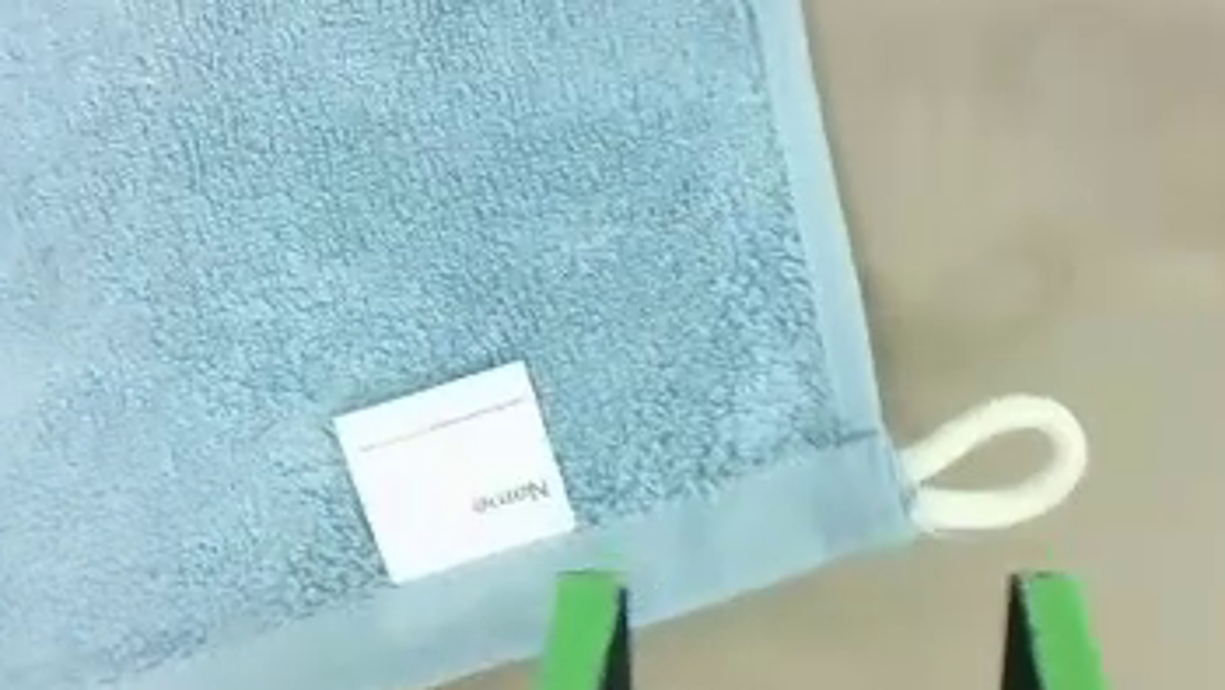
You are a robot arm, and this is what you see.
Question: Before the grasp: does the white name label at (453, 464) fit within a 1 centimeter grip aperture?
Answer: no

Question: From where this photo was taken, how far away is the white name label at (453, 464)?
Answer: about 0.202 meters

